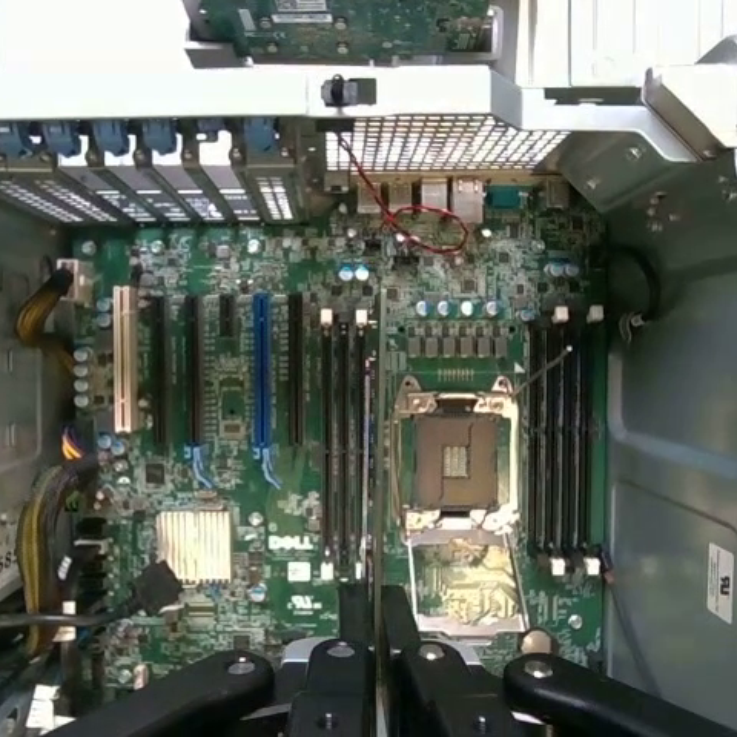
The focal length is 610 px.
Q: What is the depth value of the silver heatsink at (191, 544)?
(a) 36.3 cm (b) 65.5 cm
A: a
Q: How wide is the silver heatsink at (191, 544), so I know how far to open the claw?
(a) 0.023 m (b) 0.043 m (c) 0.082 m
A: b
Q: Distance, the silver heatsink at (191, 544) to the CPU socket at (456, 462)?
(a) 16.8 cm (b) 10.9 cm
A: a
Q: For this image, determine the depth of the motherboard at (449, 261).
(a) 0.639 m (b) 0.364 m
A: b
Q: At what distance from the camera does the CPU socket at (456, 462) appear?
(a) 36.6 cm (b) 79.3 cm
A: a
